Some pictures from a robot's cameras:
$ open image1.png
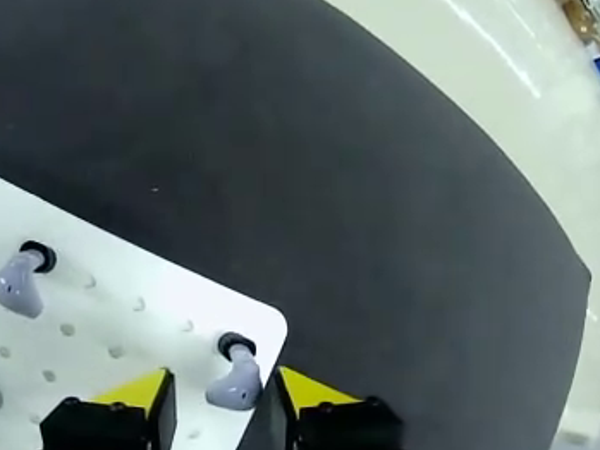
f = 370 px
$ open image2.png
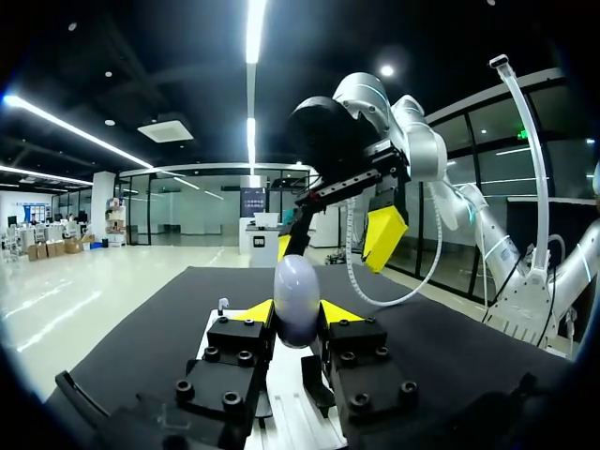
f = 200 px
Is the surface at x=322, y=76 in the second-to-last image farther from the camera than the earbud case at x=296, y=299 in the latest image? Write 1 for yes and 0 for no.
1

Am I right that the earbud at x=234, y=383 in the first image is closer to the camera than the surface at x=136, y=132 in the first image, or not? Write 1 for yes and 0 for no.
1

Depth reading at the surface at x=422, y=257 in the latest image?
about 99.8 inches

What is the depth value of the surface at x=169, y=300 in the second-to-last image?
about 5.0 inches

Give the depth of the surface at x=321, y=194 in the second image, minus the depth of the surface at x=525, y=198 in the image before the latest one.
-1.5 inches

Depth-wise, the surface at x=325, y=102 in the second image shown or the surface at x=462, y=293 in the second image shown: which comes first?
the surface at x=325, y=102 in the second image shown

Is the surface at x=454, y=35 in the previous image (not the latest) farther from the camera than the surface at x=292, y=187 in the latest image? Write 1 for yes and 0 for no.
0

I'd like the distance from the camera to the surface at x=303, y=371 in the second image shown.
about 6.6 inches

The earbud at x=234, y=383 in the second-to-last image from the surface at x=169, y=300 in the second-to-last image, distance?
about 1.7 inches

